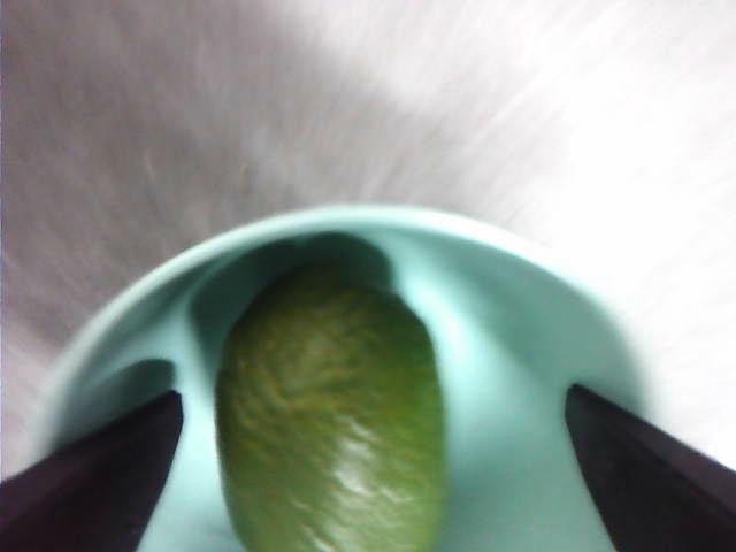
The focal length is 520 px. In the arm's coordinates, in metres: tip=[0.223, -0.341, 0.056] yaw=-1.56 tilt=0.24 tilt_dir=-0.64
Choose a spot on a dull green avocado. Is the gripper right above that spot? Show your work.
Dull green avocado: pixel (331, 427)
Going straight down, the gripper lands at: (380, 401)
Error right in the image: about -0.013 m
Error up in the image: about 0.002 m
Image right, in the arm's axes = (cos(yaw), sin(yaw)) = (cos(-1.56), sin(-1.56)) = (0.011, -1.000)
Image up, in the arm's axes = (-sin(yaw), cos(yaw)) = (1.000, 0.011)
Move = error right * image right + error up * image up = -0.013 * (0.011, -1.000) + 0.002 * (1.000, 0.011) = (0.002, 0.013) m
Target = tip + move = (0.223, -0.341) + (0.002, 0.013) = (0.225, -0.328) m
Length of the move = sqrt(0.002^2 + 0.013^2) = 0.013 m
Lined up (within 0.02 m)? 0.013 < 0.02, so yes
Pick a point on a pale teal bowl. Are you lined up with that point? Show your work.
Pale teal bowl: pixel (506, 346)
Going straight down, the gripper lands at: (380, 401)
Error right in the image: about 0.038 m
Error up in the image: about 0.006 m
Image right, in the arm's axes = (cos(yaw), sin(yaw)) = (cos(-1.56), sin(-1.56)) = (0.011, -1.000)
Image up, in the arm's axes = (-sin(yaw), cos(yaw)) = (1.000, 0.011)
Move = error right * image right + error up * image up = 0.038 * (0.011, -1.000) + 0.006 * (1.000, 0.011) = (0.006, -0.038) m
Target = tip + move = (0.223, -0.341) + (0.006, -0.038) = (0.229, -0.379) m
Length of the move = sqrt(0.006^2 + (-0.038)^2) = 0.038 m
Lined up (within 0.02 m)? 0.038 >= 0.02, so no
